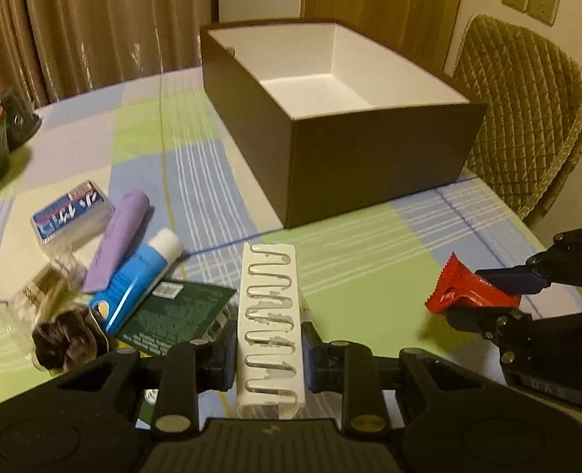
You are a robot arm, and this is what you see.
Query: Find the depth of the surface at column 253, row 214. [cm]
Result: about 32.7cm
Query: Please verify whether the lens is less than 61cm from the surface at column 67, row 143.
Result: yes
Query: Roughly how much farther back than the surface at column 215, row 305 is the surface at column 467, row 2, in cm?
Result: about 46.4cm
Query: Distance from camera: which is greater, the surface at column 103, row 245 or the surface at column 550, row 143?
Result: the surface at column 550, row 143
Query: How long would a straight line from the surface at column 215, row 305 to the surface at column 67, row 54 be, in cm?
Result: about 148.5cm
